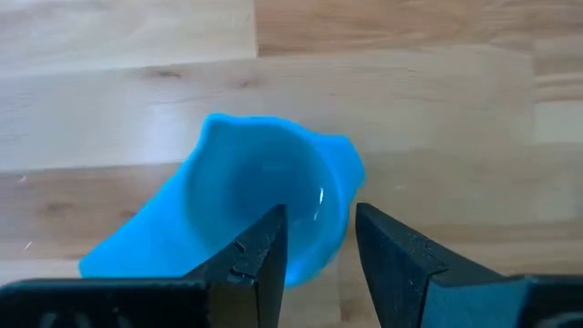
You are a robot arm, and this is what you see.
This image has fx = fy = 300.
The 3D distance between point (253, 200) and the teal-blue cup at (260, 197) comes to 0.3 centimeters.
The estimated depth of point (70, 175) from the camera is 14.0 centimeters.
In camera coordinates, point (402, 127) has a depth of 13.1 centimeters.
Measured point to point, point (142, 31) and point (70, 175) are 7.6 centimeters apart.
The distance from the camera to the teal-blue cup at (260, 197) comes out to 13.0 centimeters.
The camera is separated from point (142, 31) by 13.4 centimeters.
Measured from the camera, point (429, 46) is 12.8 centimeters away.
